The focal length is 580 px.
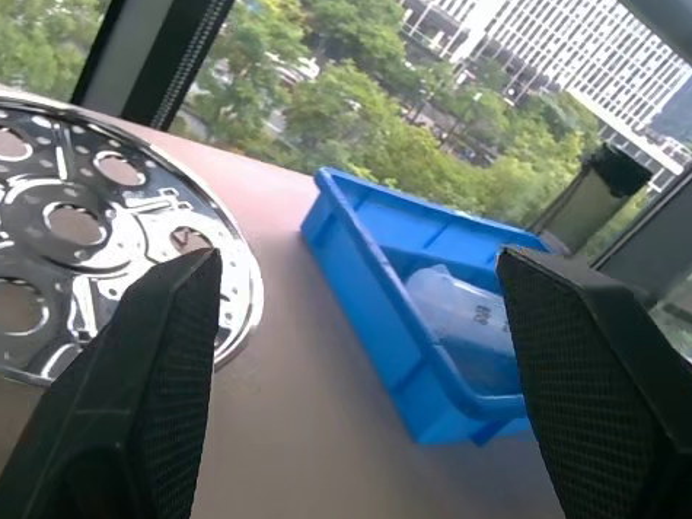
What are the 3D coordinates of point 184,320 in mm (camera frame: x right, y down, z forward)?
(-22, 8, 78)

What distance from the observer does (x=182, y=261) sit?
0.298 ft

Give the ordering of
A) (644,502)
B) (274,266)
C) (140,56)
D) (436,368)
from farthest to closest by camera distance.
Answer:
(140,56) → (274,266) → (436,368) → (644,502)

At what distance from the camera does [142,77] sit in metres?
0.670

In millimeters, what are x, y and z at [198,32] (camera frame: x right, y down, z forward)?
(-166, -256, 635)

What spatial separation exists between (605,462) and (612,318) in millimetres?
17

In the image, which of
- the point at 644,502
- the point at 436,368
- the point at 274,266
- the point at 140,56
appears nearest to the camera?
the point at 644,502

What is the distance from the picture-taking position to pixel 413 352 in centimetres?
36.3

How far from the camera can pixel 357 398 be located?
374 millimetres

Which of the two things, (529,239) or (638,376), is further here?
(529,239)

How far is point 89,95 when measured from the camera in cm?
73.0

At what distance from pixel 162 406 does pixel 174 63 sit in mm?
659

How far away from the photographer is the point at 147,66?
0.661 metres

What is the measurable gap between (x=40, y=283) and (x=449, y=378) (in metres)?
0.219

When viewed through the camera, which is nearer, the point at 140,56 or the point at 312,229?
the point at 312,229

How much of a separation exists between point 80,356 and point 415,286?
41.1 cm

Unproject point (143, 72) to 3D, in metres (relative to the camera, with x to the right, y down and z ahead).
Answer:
(-0.241, -0.223, 0.666)

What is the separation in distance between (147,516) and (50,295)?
0.621 ft

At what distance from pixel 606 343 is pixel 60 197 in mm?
250

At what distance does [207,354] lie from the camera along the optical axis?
0.089 m

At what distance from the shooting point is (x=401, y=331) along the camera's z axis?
37.3 cm

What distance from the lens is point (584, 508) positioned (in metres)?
0.074

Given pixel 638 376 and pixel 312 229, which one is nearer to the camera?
pixel 638 376
